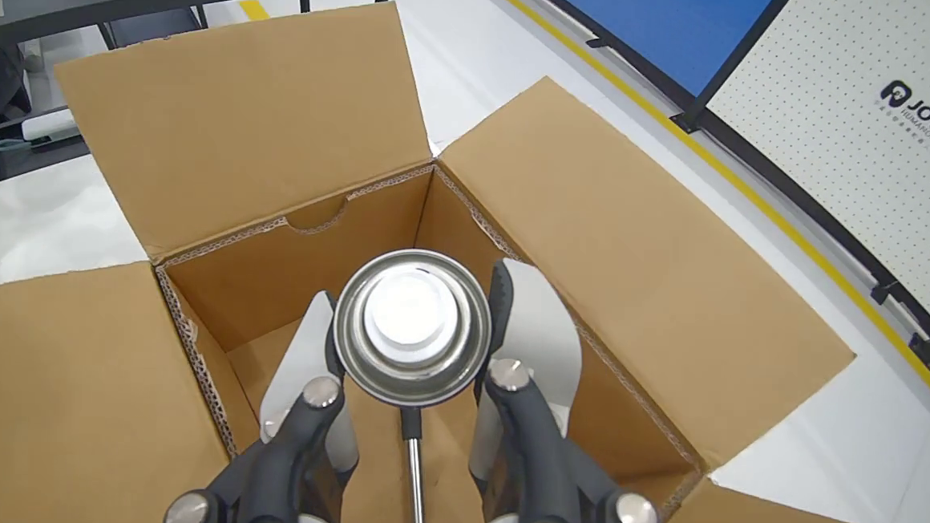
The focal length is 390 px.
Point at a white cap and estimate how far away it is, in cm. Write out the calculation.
Location: (411, 314)
Endpoints: (387, 358), (434, 274)
Size in the image = √((434 − 387)² + (358 − 274)²) = 96 px
Physical size ≈ 2.4 cm
Distance = focal length × physical size ÷ size in the image = 390 × 2.4 ÷ 96 = 9.8 cm
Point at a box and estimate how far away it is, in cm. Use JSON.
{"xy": [268, 159], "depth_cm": 26.5}
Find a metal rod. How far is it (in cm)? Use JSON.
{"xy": [411, 443], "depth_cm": 34.3}
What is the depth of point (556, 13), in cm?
226.5
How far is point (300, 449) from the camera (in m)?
0.076
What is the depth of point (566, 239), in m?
0.280
